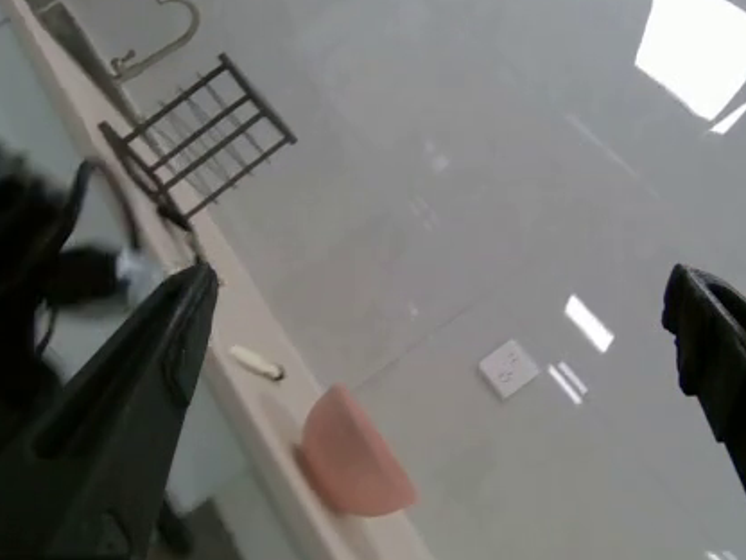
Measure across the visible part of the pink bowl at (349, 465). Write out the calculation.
Actual size ≈ 12.4 cm
Endpoints: (312, 412), (384, 514)
Apparent size = sqrt((384 - 312)^2 + (514 - 412)^2) = 125 px
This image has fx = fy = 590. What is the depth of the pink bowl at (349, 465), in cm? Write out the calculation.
Distance from the camera = focal length * actual size / apparent size = 590 * 12.4 / 125 = 58.5 cm
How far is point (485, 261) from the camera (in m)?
1.23
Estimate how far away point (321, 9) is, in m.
1.63
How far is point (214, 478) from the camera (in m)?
0.53
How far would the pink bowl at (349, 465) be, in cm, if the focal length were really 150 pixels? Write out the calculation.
Distance from the camera = focal length * actual size / apparent size = 150 * 12.4 / 125 = 14.9 cm
